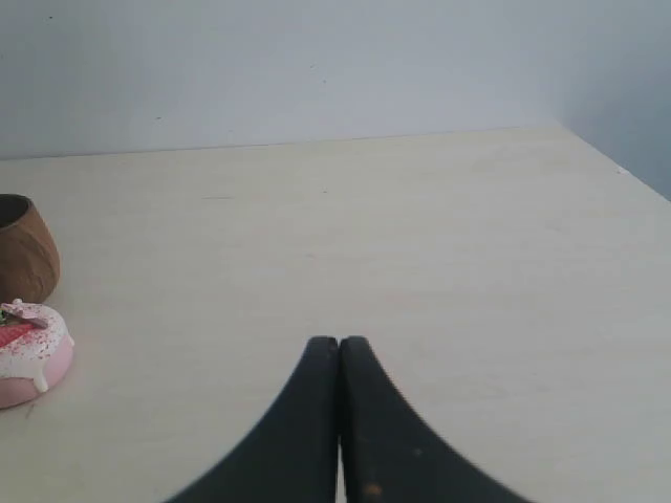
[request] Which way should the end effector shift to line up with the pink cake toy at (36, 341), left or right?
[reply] left
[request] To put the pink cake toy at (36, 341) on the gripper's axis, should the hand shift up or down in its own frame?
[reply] down
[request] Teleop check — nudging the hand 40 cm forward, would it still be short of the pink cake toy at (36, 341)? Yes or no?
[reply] no
